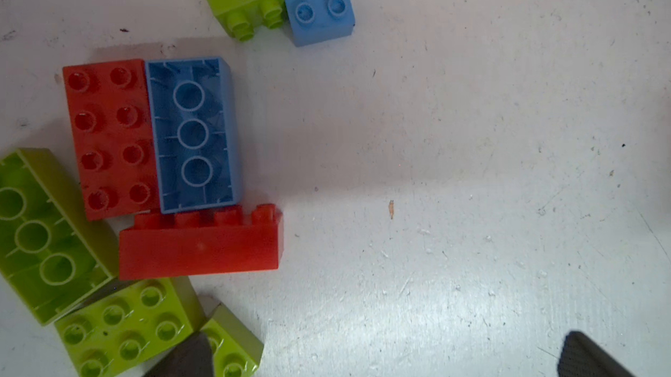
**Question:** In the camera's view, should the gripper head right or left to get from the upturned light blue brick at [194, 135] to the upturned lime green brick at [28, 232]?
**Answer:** left

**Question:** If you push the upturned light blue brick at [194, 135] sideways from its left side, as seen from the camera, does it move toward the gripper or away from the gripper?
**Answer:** toward the gripper

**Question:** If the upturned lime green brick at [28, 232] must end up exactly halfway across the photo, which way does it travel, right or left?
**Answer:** right

